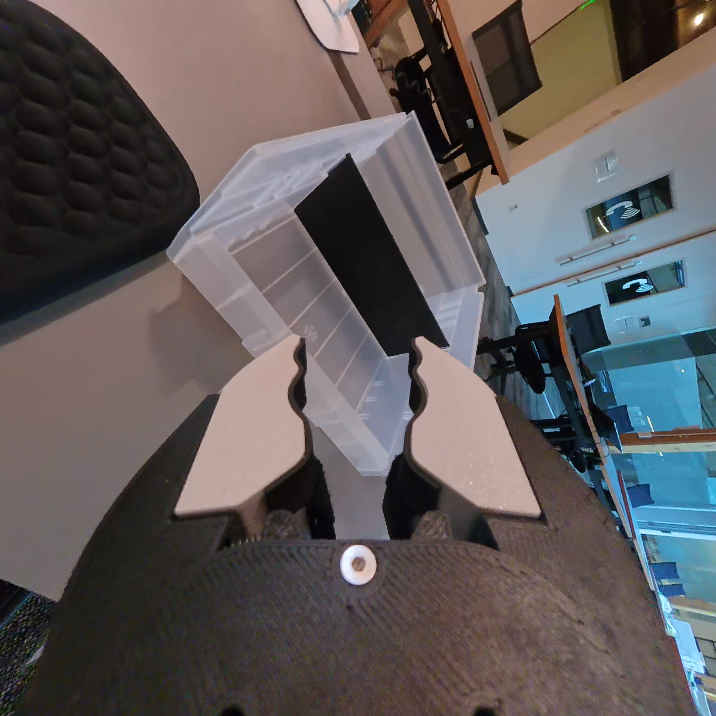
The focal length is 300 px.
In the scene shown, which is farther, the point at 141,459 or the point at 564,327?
the point at 564,327

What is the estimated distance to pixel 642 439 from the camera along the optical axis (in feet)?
11.508

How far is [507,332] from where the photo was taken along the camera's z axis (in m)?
4.128

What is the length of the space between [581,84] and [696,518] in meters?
7.109

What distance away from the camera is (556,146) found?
146.11 inches

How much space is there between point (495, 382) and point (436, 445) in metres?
3.268

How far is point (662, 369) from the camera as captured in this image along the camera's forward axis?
416.1 centimetres

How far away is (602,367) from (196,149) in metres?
5.723

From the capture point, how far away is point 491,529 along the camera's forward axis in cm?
5.9

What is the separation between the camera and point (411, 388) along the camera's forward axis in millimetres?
104

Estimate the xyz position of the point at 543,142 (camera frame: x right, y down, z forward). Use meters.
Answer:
(2.540, -2.954, 4.113)

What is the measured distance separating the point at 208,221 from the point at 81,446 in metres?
0.121

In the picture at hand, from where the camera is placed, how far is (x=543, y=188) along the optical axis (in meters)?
3.859

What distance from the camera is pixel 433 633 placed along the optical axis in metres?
0.043

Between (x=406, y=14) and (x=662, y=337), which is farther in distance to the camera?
(x=662, y=337)

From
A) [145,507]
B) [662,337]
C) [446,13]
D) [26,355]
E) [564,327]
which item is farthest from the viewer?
[662,337]

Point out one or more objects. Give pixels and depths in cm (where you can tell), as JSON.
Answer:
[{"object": "black padded mat", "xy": [69, 155], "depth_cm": 14.4}, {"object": "black divider", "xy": [368, 263], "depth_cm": 28.5}, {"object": "clear plastic bin", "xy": [248, 248]}, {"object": "beige table", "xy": [97, 387], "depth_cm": 14.6}]

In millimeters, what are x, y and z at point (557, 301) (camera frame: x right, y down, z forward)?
(1520, -427, 2286)
